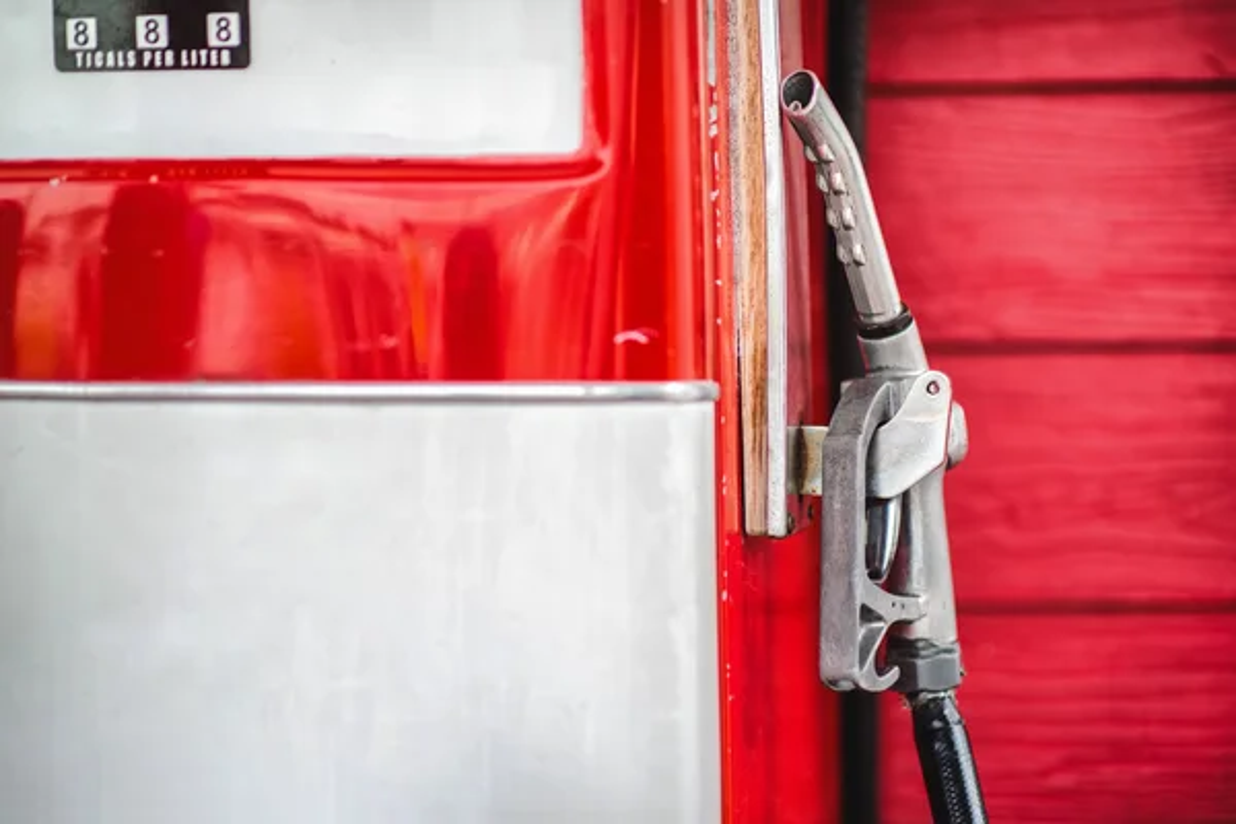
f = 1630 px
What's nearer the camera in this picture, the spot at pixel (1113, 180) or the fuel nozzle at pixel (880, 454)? fuel nozzle at pixel (880, 454)
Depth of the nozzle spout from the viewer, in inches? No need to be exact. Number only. 40
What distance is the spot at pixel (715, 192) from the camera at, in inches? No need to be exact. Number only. 38
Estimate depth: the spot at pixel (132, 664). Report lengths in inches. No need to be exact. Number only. 38
